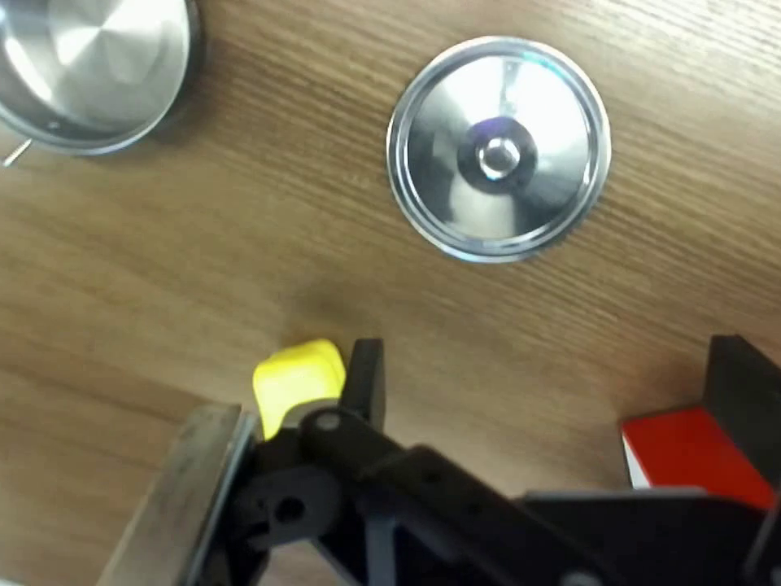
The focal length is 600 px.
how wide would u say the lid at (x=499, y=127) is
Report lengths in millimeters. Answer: 98 mm.
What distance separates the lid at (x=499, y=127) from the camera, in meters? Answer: 0.260 m.
